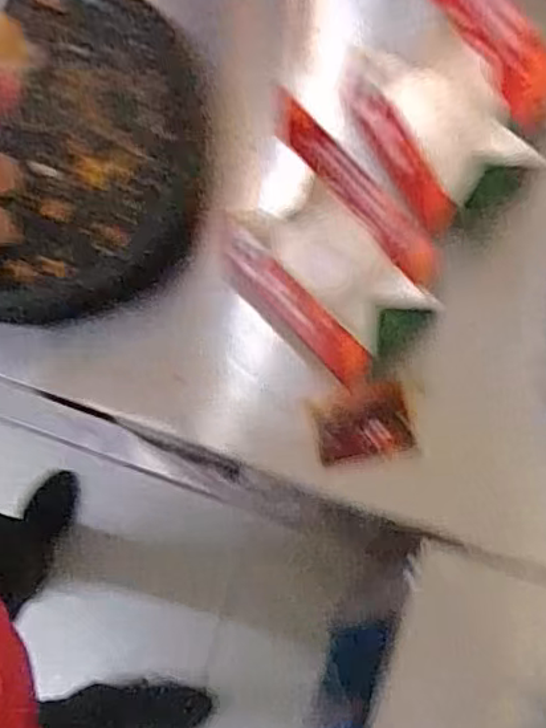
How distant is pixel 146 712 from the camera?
123.5 cm

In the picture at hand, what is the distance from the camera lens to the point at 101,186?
0.696m

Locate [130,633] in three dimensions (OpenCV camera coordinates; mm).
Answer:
(-260, 492, 1299)

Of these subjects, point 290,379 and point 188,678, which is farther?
point 188,678

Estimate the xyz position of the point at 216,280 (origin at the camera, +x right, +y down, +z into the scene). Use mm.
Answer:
(-50, -70, 681)

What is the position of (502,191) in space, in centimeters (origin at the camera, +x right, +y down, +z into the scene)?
(20.9, -15.1, 70.6)

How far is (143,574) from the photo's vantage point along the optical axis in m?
1.340

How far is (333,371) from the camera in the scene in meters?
0.663

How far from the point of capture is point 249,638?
4.142ft

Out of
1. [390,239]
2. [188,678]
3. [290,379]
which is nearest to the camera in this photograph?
[390,239]

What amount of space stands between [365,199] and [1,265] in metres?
0.310

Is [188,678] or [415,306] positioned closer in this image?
[415,306]

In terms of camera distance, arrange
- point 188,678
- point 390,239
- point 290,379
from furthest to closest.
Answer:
point 188,678 > point 290,379 > point 390,239

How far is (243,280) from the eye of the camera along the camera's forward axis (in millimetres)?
675

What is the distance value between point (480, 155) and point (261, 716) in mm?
956

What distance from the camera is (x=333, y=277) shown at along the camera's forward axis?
2.204 feet

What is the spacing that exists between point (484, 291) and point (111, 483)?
0.852 metres

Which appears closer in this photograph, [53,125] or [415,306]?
[415,306]

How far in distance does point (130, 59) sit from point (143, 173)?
0.112 meters

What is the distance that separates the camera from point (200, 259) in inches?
26.85

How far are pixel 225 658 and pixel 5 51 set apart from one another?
0.973 m

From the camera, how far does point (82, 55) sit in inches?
28.93

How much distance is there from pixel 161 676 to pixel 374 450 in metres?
0.844
